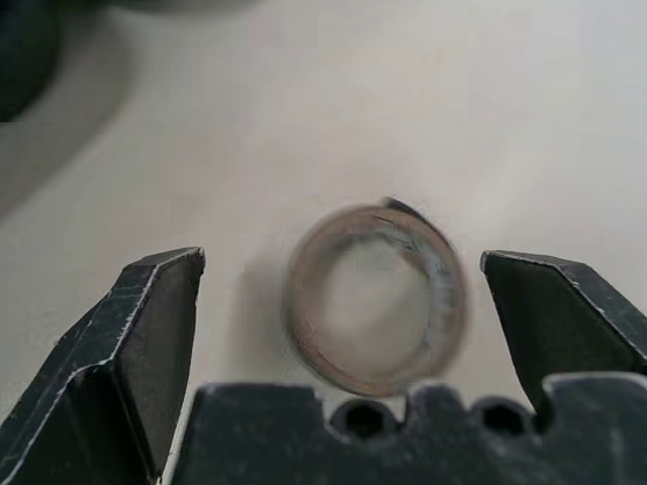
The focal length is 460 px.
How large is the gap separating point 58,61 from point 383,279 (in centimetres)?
10.9

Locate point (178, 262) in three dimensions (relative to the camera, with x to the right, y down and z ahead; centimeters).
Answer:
(-2.7, 0.4, 8.5)

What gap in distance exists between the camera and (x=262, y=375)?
11.6 cm

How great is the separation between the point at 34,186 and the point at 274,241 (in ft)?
0.21

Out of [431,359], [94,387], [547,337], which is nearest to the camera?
[94,387]

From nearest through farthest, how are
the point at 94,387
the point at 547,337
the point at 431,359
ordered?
1. the point at 94,387
2. the point at 547,337
3. the point at 431,359

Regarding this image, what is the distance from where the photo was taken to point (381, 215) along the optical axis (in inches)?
4.75

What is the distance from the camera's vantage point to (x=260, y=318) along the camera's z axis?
11.9 cm

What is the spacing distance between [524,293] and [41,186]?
0.392 ft

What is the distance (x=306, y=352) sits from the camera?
116 mm

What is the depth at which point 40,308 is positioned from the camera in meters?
0.11

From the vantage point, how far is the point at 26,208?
118 millimetres

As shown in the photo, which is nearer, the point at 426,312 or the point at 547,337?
the point at 547,337

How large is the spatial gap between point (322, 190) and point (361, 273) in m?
0.03

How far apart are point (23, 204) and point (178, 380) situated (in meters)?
0.07

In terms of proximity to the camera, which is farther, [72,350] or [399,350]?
[399,350]

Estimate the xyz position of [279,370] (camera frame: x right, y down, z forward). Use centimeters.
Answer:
(-1.1, 3.2, 11.6)

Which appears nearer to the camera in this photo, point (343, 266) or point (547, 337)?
point (547, 337)

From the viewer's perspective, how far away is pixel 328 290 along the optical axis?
0.12m

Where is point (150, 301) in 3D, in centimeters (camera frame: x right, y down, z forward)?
(-2.6, 0.9, 6.9)

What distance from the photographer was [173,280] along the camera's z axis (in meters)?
0.08

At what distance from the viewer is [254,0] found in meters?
0.14
